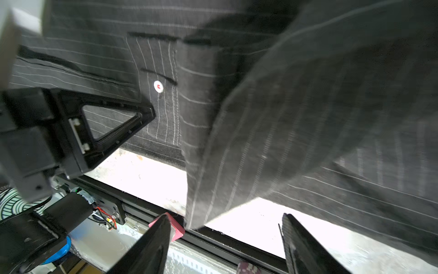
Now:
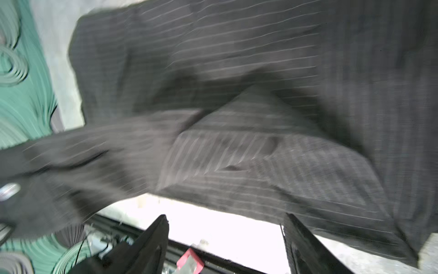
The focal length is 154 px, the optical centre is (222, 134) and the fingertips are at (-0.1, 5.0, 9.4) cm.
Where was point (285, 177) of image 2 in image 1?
[360, 152]
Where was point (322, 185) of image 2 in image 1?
[431, 174]
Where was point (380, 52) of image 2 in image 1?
out of view
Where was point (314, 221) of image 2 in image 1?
[386, 224]
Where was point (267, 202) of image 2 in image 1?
[308, 185]
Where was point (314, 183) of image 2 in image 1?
[418, 170]
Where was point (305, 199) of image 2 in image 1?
[377, 189]
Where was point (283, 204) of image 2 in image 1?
[339, 193]
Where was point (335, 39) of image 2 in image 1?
out of view
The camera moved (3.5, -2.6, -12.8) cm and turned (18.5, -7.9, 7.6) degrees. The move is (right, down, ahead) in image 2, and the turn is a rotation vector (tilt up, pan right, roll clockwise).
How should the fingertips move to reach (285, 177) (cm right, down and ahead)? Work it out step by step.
Same point in image 1: (360, 152)
Lens distortion: small
Without the rotation = (360, 152) rotated by (-18.5, 7.9, -7.6) degrees = (424, 188)
Shift in x = 424 - 285 = 139 px
Pixels from centre = 424 - 222 = 202 px
Depth = (focal length * move right - pixels from centre * move ahead) / shift = (154 * 3.5 - 202 * (-12.8)) / 139 = (539 - (-2585.6)) / 139 = 3124.6 / 139 = 22.5 cm
Right of the camera ~ 9.2 cm
Down from the camera ~ 5.9 cm
Offset = (right, down, depth) - fingertips = (9.2, 5.9, 22.5) - (-0.1, 5.0, 9.4) = (9.3, 0.9, 13.1) cm
Would the fingertips close on that exact spot? no
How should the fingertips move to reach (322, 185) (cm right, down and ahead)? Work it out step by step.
Same point in image 1: (431, 174)
Lens distortion: small
Without the rotation = (431, 174) rotated by (-18.5, 7.9, -7.6) degrees = (555, 210)
Shift in x = 555 - 322 = 233 px
Pixels from centre = 555 - 222 = 333 px
Depth = (focal length * move right - pixels from centre * move ahead) / shift = (154 * 3.5 - 333 * (-12.8)) / 233 = (539 - (-4262.4)) / 233 = 4801.4 / 233 = 20.6 cm
Right of the camera ~ 13.3 cm
Down from the camera ~ 6.3 cm
Offset = (right, down, depth) - fingertips = (13.3, 6.3, 20.6) - (-0.1, 5.0, 9.4) = (13.4, 1.3, 11.2) cm
Would the fingertips close on that exact spot? no
